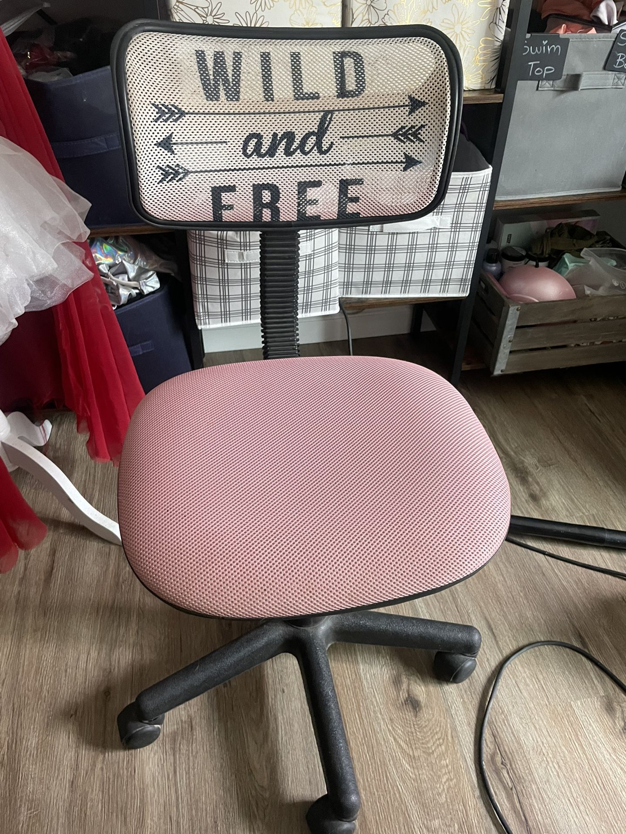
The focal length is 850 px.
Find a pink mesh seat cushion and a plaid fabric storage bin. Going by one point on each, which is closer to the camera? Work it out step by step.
Pink mesh seat cushion: pixel (305, 486), depth ≈ 101.4 cm
Plaid fabric storage bin: pixel (422, 241), depth ≈ 150.2 cm
Compare the depths: 101.4 < 150.2
Closer: pink mesh seat cushion
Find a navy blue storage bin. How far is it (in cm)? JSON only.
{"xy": [88, 142], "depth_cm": 133.6}
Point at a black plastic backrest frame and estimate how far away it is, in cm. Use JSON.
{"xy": [281, 35], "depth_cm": 104.6}
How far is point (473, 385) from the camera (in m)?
1.811
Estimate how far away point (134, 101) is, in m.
1.034
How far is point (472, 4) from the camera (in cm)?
130.9
